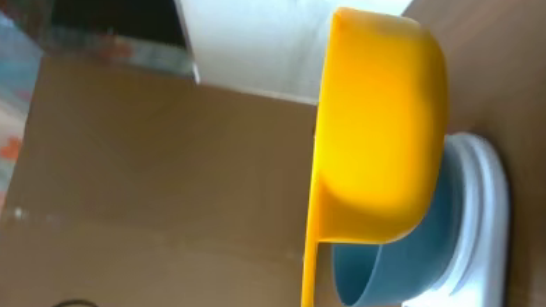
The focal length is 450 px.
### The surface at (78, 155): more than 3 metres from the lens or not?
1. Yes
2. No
2.

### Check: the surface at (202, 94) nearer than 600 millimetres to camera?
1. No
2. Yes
1.

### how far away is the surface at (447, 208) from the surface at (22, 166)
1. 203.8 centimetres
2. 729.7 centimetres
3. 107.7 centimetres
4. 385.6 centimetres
3.

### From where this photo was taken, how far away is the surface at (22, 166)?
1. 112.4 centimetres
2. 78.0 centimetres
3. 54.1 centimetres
1.

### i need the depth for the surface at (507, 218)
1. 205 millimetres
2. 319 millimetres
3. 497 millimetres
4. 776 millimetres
2.

